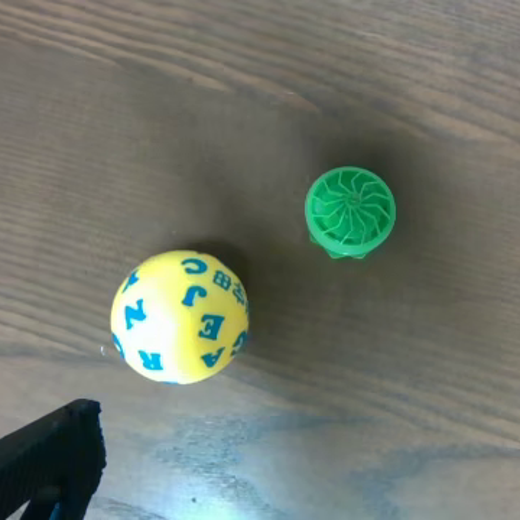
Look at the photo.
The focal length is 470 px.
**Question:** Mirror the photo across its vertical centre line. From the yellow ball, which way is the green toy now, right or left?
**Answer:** left

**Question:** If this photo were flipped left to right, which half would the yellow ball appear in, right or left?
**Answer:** right

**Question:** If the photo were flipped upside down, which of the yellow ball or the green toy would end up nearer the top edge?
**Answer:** the yellow ball

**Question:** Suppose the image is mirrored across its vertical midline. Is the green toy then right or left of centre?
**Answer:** left

